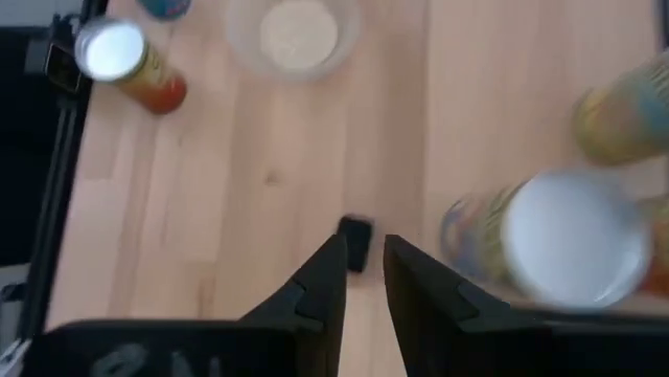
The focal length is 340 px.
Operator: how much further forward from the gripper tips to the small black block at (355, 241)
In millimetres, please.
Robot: Approx. 240 millimeters
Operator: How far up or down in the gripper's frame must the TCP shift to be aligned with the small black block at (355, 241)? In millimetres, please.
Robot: Down 135 millimeters
